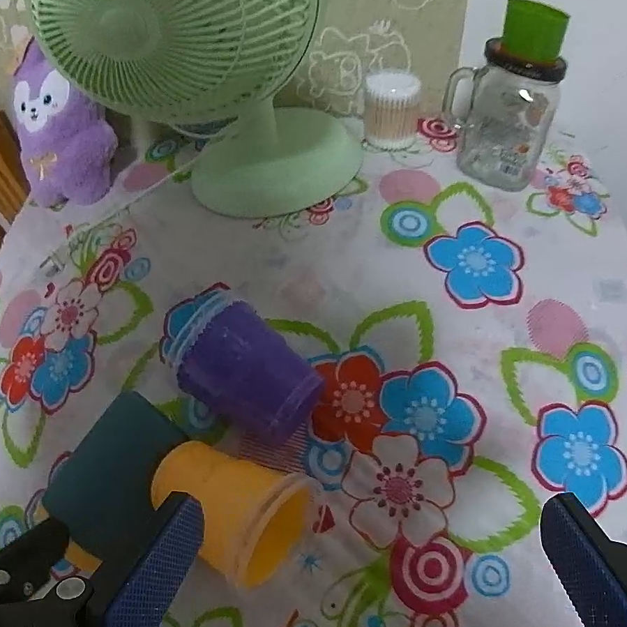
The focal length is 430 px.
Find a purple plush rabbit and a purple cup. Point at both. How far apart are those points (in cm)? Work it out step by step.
Purple plush rabbit: pixel (66, 141), depth ≈ 31.1 cm
Purple cup: pixel (233, 361), depth ≈ 23.2 cm
Difference in the image plane ≈ 33.6 cm
Depth difference = 31.1 − 23.2 = 7.9 cm
Total distance = √(difference in the image plane² + depth difference²) = √(33.6² + 7.9²) = 34.5 cm
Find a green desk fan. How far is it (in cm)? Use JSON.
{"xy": [151, 46], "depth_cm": 16.8}
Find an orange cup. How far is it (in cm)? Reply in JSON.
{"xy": [256, 509], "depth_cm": 18.8}
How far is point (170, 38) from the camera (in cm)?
16.5
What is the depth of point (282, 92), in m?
0.405
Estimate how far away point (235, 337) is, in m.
0.236
